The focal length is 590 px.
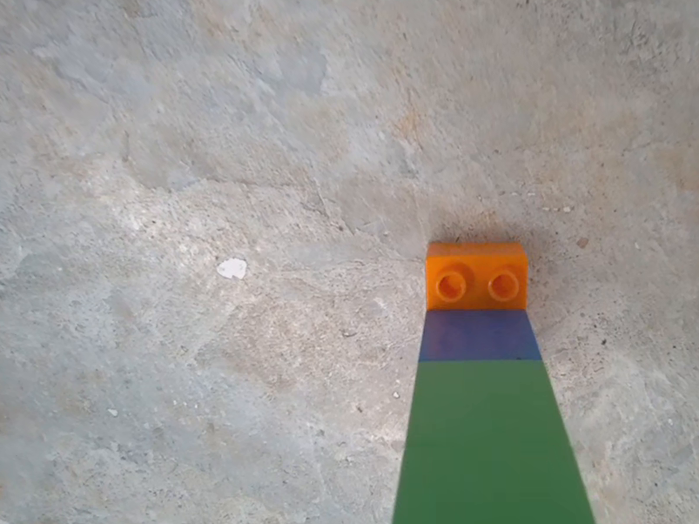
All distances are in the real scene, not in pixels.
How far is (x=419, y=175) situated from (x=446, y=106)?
22mm

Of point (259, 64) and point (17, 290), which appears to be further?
point (17, 290)

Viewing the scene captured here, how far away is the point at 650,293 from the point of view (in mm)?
187

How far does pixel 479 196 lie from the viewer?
19.1 centimetres

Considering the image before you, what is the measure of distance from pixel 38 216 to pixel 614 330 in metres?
0.193

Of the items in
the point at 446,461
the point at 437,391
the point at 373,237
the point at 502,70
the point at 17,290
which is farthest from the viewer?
the point at 17,290

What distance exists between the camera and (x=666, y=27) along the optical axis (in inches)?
6.58

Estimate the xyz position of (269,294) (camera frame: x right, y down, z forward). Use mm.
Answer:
(-24, 11, 211)

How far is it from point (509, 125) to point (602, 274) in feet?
0.190

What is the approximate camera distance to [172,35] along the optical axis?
19.7cm

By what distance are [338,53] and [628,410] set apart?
15.4cm

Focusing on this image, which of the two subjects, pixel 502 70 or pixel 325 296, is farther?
pixel 325 296

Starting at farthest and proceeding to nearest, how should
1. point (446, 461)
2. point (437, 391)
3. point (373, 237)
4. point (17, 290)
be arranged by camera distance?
point (17, 290) → point (373, 237) → point (437, 391) → point (446, 461)

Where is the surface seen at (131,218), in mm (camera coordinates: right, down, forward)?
(-66, -13, 213)

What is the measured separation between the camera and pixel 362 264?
203 mm

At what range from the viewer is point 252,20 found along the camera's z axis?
0.191 m

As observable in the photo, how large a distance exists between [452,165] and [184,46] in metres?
0.087

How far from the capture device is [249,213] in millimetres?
206

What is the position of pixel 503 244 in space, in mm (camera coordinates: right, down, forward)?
(52, -5, 189)

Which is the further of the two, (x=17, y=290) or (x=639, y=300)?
(x=17, y=290)

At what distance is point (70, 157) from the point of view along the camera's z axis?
0.694 feet

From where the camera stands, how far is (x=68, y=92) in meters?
0.207

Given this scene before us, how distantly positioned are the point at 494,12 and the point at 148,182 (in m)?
0.120
